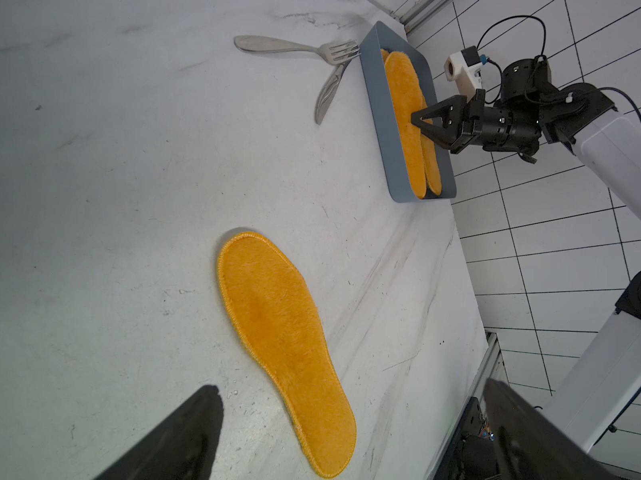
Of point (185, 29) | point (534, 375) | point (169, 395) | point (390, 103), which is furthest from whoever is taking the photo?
point (534, 375)

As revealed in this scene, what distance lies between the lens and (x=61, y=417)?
6.38 inches

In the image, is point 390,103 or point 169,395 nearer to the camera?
point 169,395

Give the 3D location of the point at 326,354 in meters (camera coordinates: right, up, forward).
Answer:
(0.008, -0.113, 0.283)

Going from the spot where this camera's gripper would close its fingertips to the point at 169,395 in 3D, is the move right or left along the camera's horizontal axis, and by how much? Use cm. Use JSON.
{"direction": "left", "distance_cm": 11.1}

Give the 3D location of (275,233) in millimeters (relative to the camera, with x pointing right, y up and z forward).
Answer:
(-42, 6, 273)

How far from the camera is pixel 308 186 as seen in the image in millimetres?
311

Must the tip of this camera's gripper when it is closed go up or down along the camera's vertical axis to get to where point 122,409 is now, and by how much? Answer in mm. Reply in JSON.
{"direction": "down", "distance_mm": 47}

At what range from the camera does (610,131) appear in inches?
11.39

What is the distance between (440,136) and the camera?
391 mm

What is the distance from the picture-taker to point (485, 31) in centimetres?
50.7

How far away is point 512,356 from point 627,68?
55.8cm

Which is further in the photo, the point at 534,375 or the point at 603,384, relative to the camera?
the point at 534,375

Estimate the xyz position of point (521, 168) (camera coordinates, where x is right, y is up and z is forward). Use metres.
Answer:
(0.408, 0.136, 0.510)

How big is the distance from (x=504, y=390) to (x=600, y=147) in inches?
15.08

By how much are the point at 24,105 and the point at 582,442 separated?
0.58 m

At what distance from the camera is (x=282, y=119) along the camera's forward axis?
0.988ft

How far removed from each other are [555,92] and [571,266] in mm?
334

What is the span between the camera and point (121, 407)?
0.18 m

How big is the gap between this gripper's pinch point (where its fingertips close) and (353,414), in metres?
0.24

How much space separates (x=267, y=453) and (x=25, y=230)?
22.2 cm

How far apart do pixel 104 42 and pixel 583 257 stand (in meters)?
0.72

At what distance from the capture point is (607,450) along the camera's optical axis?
0.50 metres

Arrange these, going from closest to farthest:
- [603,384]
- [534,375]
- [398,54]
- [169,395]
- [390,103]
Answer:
[169,395]
[603,384]
[390,103]
[398,54]
[534,375]

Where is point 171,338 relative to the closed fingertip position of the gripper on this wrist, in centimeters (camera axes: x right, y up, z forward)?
(-11.3, -1.4, 10.6)

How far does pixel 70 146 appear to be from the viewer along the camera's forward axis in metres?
0.18

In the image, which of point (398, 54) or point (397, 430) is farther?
point (398, 54)
